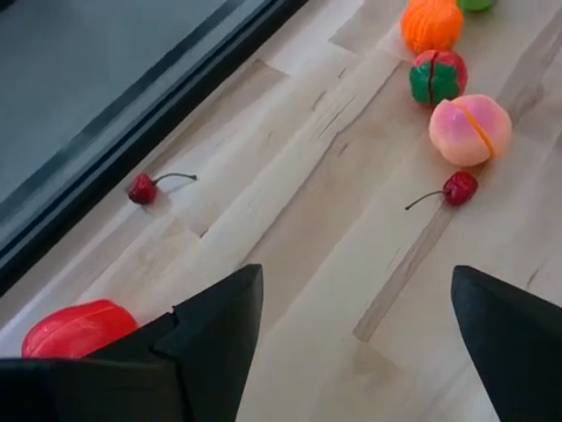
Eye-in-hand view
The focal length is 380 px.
[request] Rejecting the object shown lower in the frame, which of the dark red berry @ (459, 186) or the peach would be chosen?
[reply] The peach.
[request] Starting at the middle of the photo, does the path to the peach head away from or towards the right border?
[reply] Towards.
[request] Suppose a fan blew on the peach from the side that faces away from the centre of the picture. Which way would it get pushed, left or right?
[reply] Left.
